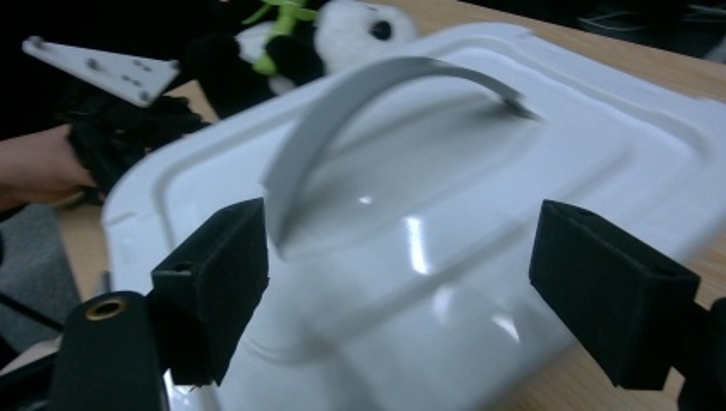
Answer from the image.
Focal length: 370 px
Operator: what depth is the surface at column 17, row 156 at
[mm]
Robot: 294 mm
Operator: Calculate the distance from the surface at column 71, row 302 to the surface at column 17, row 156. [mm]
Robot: 945 mm
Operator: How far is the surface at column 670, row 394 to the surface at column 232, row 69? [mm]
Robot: 365 mm
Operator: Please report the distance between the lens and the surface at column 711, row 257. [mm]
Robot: 246 mm
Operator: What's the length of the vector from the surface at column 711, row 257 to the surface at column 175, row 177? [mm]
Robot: 335 mm
